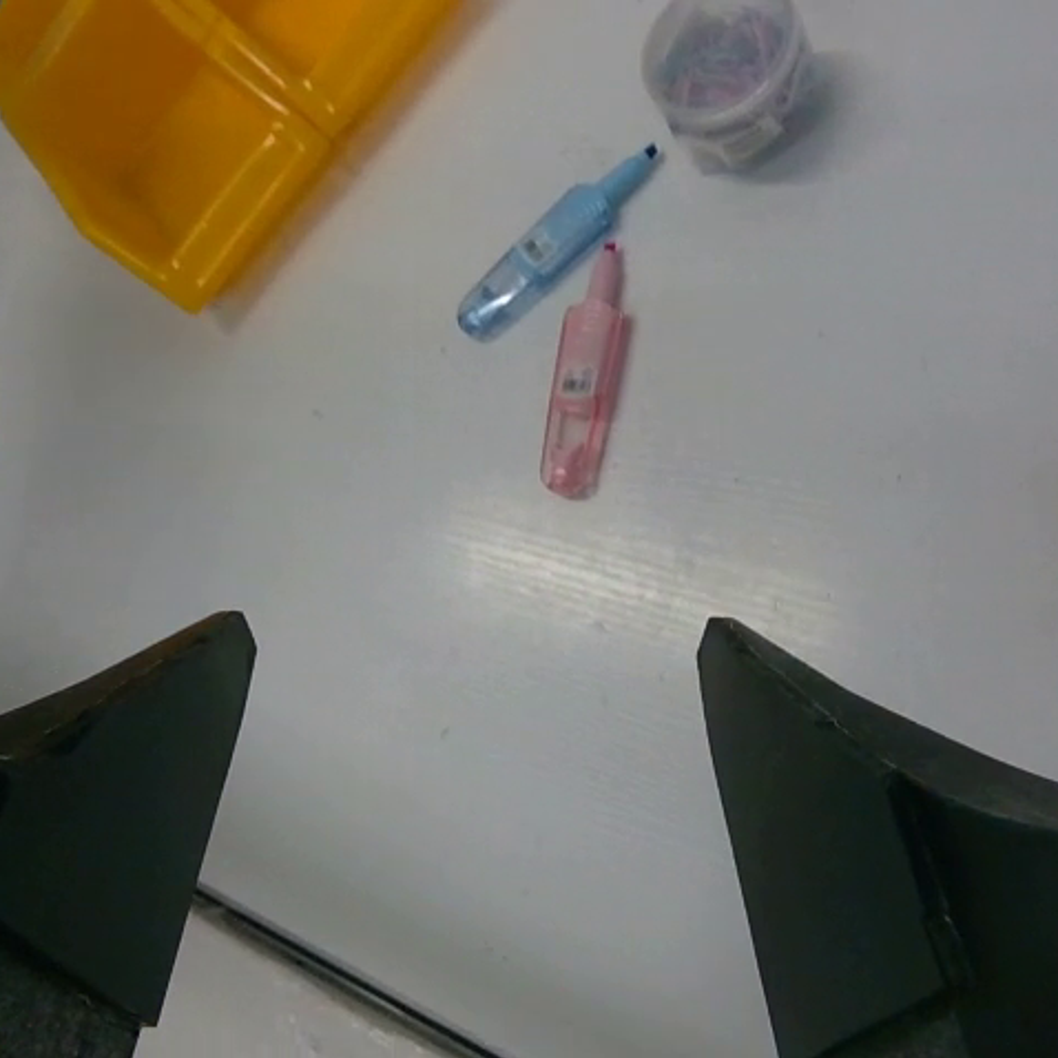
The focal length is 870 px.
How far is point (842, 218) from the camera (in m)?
0.342
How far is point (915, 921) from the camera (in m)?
0.072
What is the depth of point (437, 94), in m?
0.456
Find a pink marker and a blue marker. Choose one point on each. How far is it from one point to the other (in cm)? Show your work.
Pink marker: pixel (596, 326), depth ≈ 36.9 cm
Blue marker: pixel (581, 220), depth ≈ 38.4 cm
Gap in the image plane ≈ 5.1 cm
Depth gap = 38.4 − 36.9 = 1.5 cm
Straight-line distance = √(gap in the image plane² + depth gap²) = √(5.1² + 1.5²) = 5.3 cm
